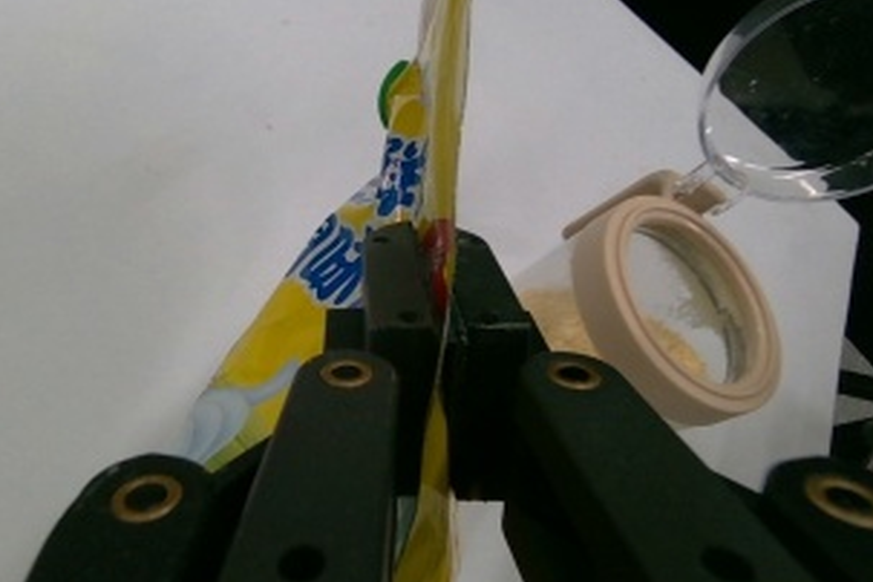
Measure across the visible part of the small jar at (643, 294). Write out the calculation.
Actual span ≈ 7.7 cm
Edge pixels: (600, 208), (707, 422)
Span in the image = √((707 − 600)² + (422 − 208)²) = 239 px
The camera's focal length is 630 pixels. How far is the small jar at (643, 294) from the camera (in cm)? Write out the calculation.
Distance from the camera = focal length × actual span / span in the image = 630 × 7.7 / 239 = 20.3 cm
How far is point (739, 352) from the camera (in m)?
0.222
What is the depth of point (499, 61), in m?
0.382
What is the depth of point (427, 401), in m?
0.083
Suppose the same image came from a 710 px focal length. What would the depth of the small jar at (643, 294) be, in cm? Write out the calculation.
Distance from the camera = focal length × actual span / span in the image = 710 × 7.7 / 239 = 22.9 cm
